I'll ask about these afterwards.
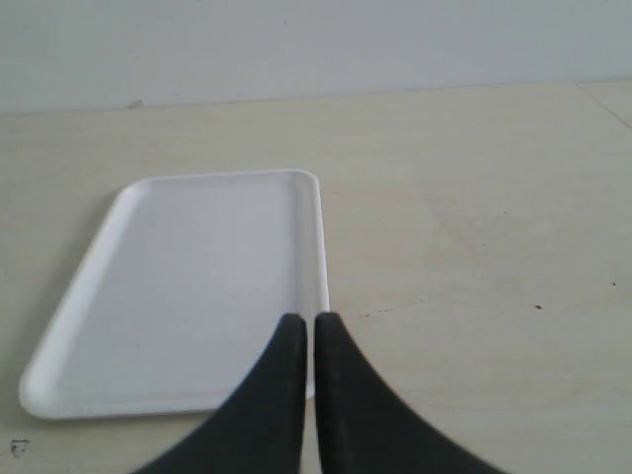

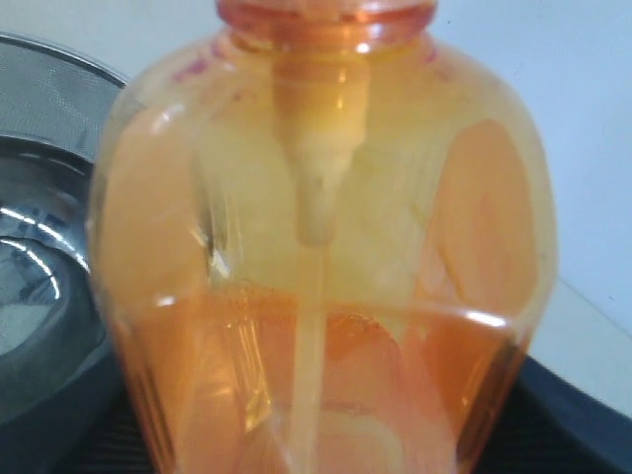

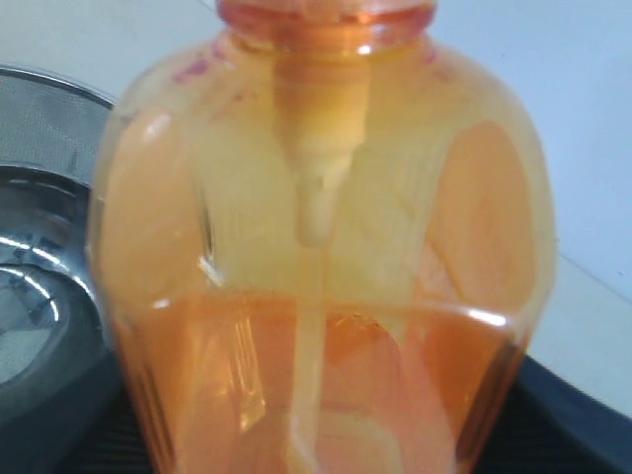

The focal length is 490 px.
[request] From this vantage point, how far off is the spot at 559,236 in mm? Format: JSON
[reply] {"answer_mm": 411}
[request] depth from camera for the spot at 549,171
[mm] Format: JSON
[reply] {"answer_mm": 390}
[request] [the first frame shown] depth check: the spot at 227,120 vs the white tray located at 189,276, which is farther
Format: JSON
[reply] {"answer": "spot at 227,120"}
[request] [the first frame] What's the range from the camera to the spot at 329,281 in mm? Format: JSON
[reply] {"answer_mm": 381}
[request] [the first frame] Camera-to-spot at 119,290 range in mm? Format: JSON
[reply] {"answer_mm": 385}
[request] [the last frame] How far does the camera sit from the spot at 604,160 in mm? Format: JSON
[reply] {"answer_mm": 362}
